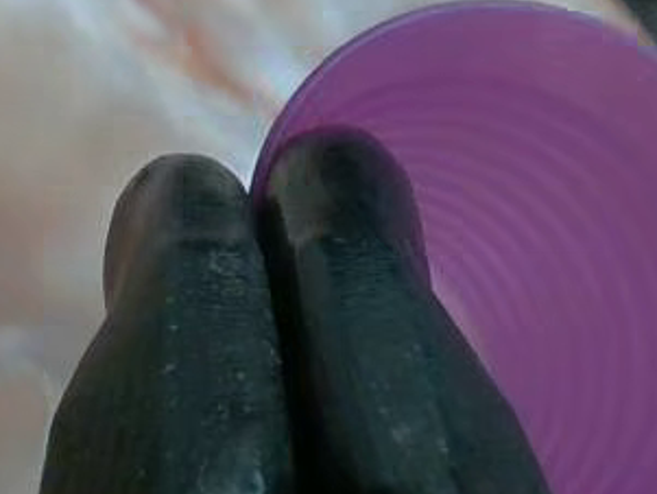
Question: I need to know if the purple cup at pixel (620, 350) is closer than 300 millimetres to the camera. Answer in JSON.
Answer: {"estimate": true}

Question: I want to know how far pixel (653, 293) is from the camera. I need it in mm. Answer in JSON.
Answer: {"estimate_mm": 144}

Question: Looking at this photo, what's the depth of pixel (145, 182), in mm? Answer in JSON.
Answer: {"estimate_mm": 99}

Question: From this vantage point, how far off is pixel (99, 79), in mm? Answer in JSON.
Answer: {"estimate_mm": 257}

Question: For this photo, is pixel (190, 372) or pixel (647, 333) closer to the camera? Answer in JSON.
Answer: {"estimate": "pixel (190, 372)"}

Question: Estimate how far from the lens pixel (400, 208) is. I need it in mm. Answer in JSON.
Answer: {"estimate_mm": 90}

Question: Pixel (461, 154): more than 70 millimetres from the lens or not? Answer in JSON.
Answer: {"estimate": true}

